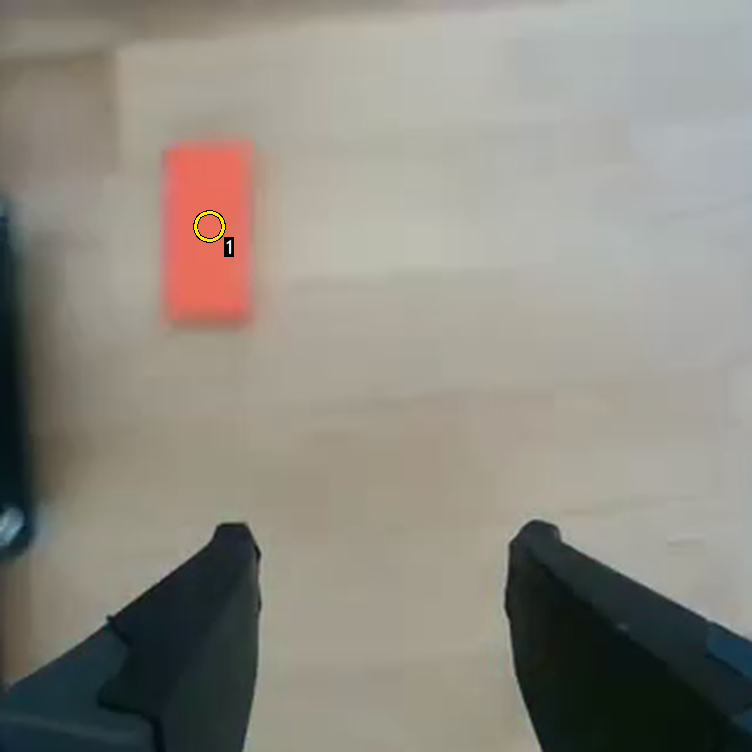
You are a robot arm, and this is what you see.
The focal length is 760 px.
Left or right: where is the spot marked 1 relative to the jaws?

left

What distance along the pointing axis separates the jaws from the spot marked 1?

17.9 centimeters

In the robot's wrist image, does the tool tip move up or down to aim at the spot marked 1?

up

